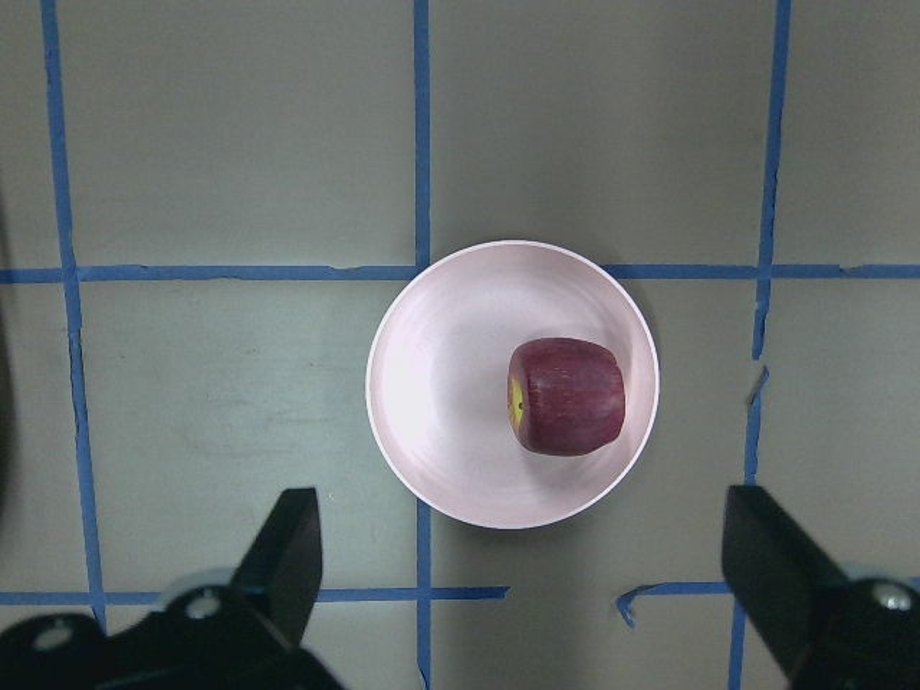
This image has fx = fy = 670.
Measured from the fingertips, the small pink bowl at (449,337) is 30.5 cm away.
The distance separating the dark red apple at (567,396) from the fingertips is 23.9 cm.
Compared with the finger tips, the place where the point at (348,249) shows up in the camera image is higher.
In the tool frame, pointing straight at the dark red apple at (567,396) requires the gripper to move down.
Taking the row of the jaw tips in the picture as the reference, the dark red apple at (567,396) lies above it.
